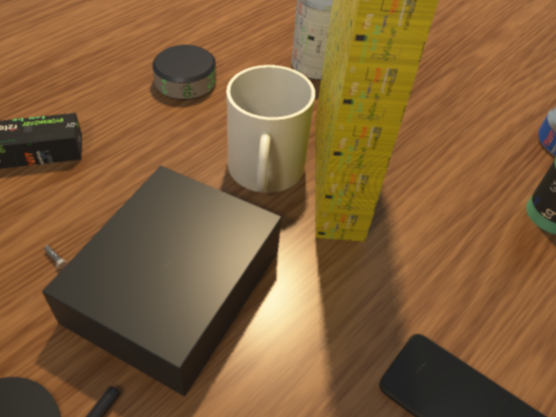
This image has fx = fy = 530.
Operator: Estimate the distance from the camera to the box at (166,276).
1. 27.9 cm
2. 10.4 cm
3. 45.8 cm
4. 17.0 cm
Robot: 3
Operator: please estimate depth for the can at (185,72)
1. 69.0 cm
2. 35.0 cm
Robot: 1
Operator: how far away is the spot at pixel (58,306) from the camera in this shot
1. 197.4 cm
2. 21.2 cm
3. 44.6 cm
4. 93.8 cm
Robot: 3
